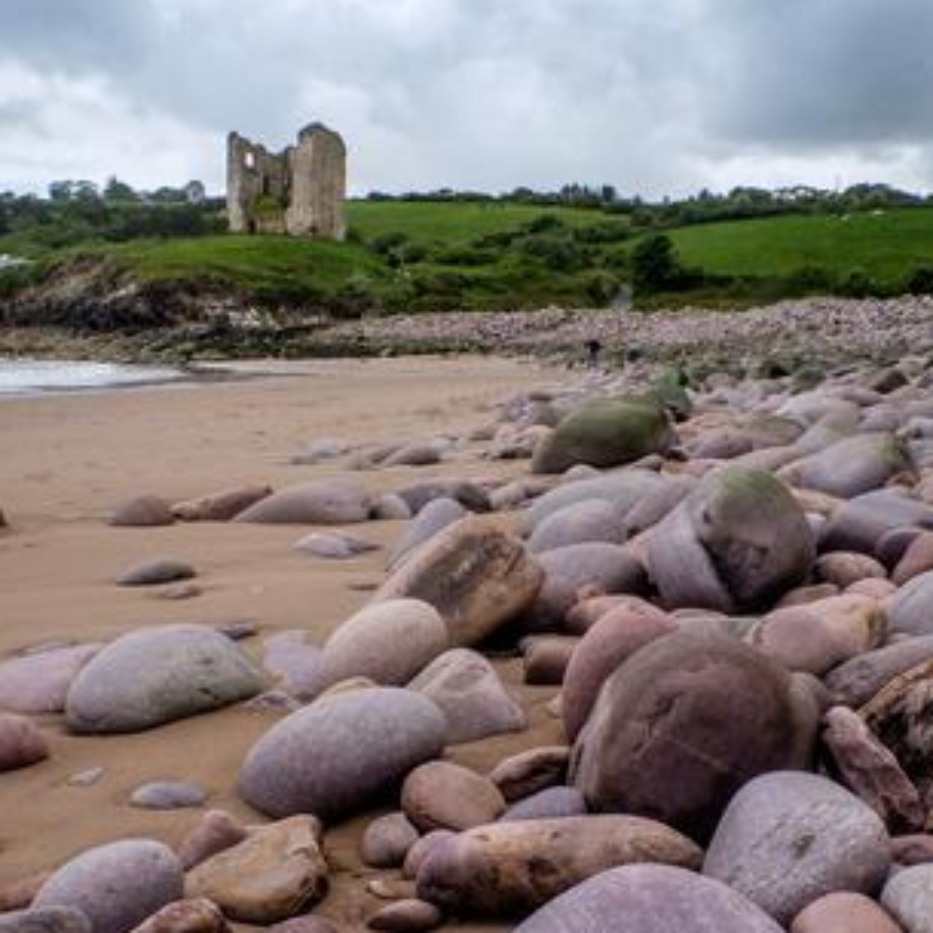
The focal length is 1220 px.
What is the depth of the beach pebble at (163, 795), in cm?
299.2
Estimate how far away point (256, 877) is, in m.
2.461
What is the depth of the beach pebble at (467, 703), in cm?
333.2
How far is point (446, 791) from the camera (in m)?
2.717
